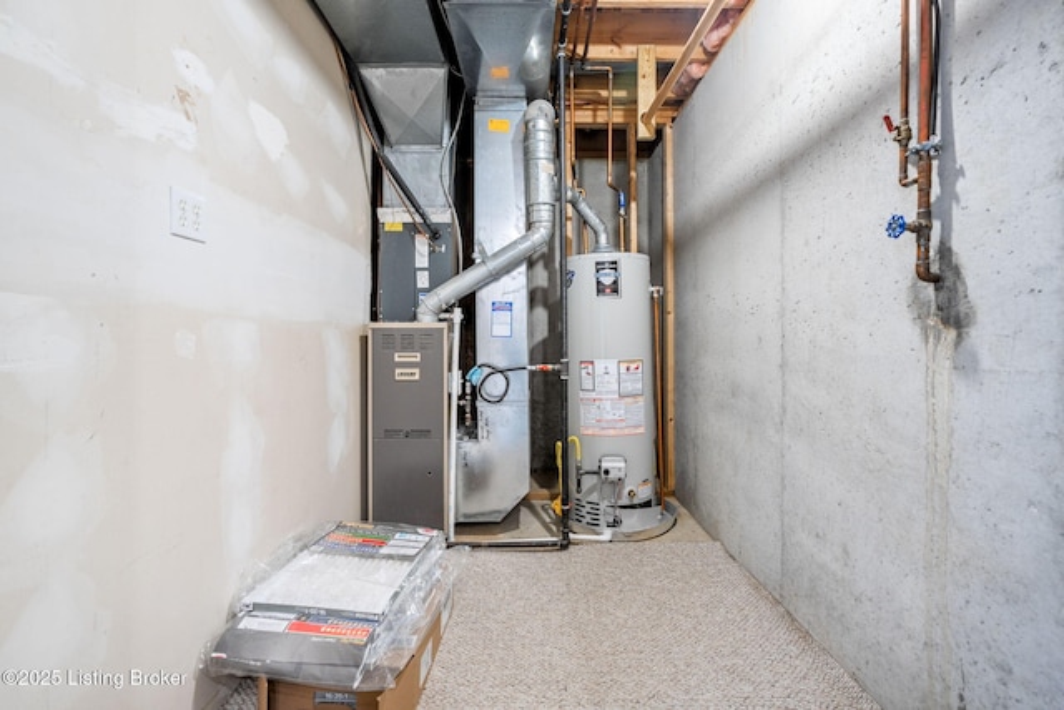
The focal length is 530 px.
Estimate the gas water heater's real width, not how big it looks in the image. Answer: Somewhere near 1.4 feet.
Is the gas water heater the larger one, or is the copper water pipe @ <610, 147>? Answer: That would be the gas water heater.
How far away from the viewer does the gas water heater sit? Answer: I'd estimate 8.6 feet.
